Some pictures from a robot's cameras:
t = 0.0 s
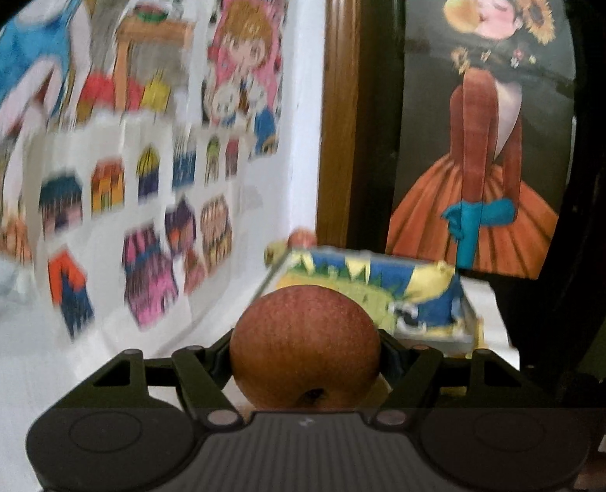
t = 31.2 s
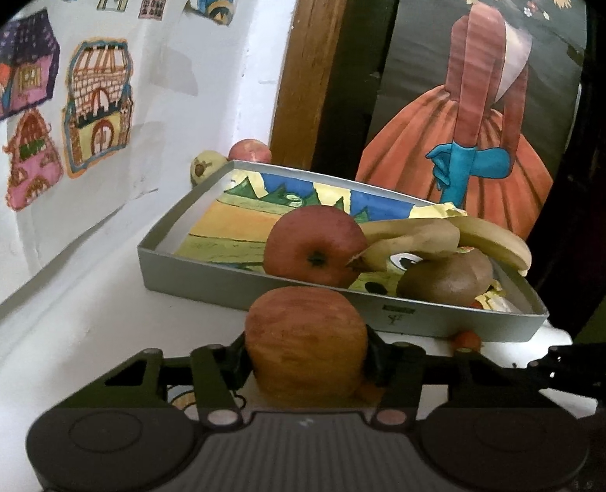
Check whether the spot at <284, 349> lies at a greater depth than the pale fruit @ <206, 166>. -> no
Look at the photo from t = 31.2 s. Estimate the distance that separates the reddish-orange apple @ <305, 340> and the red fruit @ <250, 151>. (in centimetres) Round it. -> It's about 36 centimeters.
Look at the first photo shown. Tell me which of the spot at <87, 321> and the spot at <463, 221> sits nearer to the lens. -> Looks like the spot at <87, 321>.
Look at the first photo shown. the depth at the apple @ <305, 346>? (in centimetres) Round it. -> Maybe 10 centimeters.
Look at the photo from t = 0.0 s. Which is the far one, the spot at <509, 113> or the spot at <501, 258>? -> My answer is the spot at <501, 258>.
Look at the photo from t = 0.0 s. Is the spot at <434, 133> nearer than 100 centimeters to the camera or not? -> yes
